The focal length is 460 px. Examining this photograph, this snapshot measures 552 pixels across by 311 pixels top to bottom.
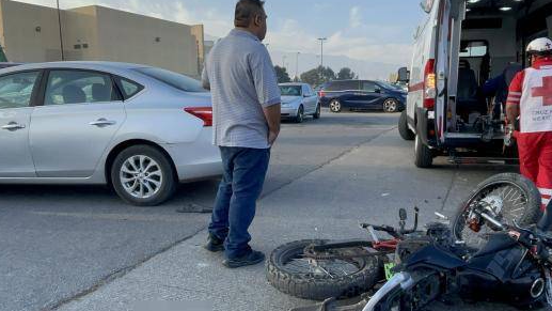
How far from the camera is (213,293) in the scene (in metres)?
3.00

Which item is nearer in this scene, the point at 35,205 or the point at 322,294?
the point at 322,294

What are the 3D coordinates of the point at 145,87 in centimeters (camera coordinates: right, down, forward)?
(-139, -73, 502)

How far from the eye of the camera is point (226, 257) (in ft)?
11.2

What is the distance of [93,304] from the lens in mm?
2861

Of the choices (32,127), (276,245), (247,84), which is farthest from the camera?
(32,127)

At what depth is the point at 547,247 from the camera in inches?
95.9

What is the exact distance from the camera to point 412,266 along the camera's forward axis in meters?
2.14

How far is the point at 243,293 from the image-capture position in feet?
9.82

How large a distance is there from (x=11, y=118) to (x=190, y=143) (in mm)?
2023

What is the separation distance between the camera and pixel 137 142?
4.98m

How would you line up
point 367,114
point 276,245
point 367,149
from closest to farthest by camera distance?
point 276,245, point 367,149, point 367,114

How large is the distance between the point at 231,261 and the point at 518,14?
327 inches

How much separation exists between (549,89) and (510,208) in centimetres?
145

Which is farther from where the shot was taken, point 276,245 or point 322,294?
point 276,245

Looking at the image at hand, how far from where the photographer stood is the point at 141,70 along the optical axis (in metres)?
5.33

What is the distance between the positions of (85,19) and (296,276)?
156 feet

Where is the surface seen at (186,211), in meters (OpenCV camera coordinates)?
(-0.93, 0.58, 4.82)

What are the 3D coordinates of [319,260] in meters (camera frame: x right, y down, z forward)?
(0.29, 0.70, 3.09)

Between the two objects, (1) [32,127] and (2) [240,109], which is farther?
(1) [32,127]

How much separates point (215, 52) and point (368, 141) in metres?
8.00

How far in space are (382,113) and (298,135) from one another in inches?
408

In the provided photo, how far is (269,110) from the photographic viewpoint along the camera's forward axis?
3195 mm
